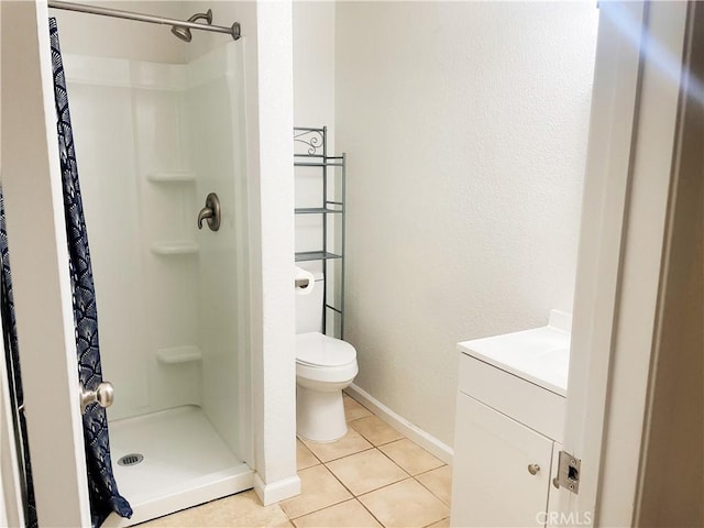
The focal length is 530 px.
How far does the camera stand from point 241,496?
6.85 feet

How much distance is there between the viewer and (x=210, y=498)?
6.73ft

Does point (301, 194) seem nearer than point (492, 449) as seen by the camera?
No

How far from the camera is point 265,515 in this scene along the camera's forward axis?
6.48ft

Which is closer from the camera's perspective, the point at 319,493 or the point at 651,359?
the point at 651,359

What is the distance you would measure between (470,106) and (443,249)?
1.95 ft

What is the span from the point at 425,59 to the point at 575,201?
995 mm

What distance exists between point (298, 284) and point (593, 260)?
160cm

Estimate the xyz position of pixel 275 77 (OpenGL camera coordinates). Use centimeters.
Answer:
(-27, 65, -186)

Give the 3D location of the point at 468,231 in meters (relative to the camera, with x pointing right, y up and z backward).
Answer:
(0.47, 0.13, -2.15)

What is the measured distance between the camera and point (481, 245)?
6.86 feet

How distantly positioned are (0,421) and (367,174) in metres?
2.38

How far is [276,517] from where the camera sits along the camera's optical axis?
1964 mm

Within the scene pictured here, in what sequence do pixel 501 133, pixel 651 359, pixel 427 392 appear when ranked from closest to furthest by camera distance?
1. pixel 651 359
2. pixel 501 133
3. pixel 427 392

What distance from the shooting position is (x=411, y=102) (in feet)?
7.91

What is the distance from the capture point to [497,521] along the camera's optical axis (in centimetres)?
154

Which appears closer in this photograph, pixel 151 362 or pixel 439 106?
pixel 439 106

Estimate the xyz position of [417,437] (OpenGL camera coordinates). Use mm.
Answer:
(309, -818, -2502)

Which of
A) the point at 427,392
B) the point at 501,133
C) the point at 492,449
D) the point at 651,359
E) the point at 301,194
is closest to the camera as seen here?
the point at 651,359

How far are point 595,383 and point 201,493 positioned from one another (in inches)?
71.1

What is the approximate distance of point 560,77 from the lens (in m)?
1.73

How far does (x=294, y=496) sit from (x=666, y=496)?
1704 mm

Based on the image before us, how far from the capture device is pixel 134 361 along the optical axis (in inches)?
105
